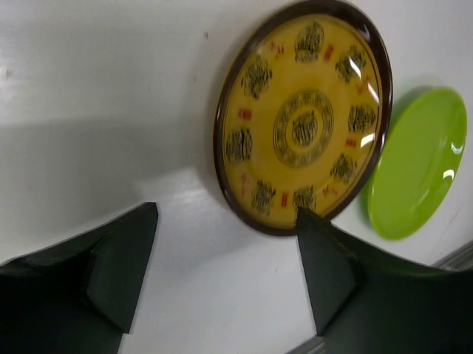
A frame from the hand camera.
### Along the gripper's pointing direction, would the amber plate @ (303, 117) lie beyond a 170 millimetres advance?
no

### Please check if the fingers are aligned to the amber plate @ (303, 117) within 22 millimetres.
no

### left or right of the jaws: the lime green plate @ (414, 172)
Pretty sure it's right.

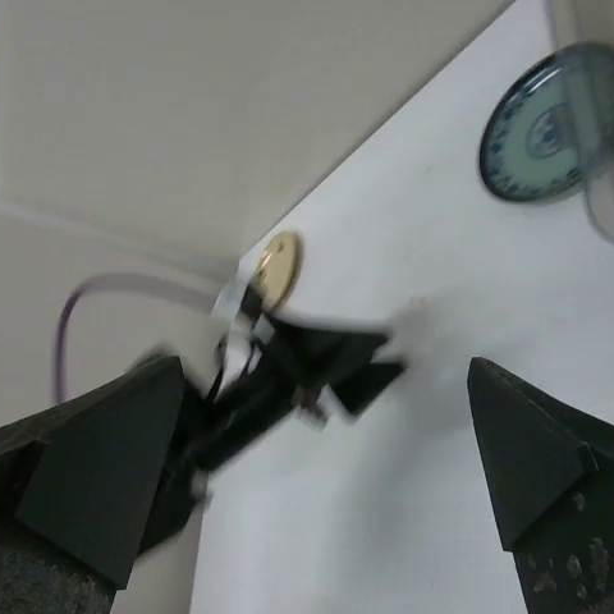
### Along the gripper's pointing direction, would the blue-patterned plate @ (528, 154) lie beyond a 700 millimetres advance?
no

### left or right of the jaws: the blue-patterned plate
Pretty sure it's right.

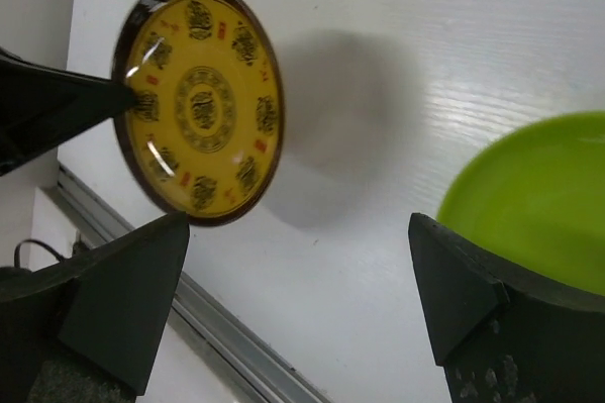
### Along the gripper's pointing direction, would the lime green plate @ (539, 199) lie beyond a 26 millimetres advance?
yes

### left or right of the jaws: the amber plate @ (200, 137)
Pretty sure it's left.

